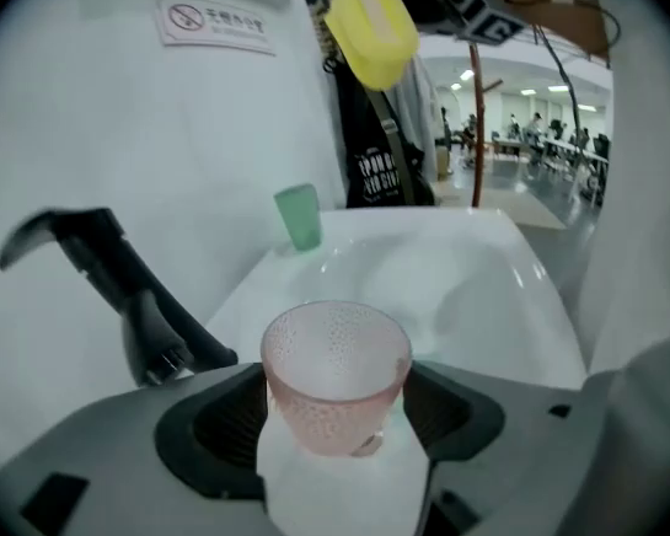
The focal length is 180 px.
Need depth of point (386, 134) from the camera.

41 centimetres

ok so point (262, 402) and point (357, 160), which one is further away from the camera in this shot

point (357, 160)

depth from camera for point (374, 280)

24 centimetres

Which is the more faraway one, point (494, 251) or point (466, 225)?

point (466, 225)

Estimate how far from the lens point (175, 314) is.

12 centimetres

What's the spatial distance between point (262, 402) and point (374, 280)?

19 centimetres

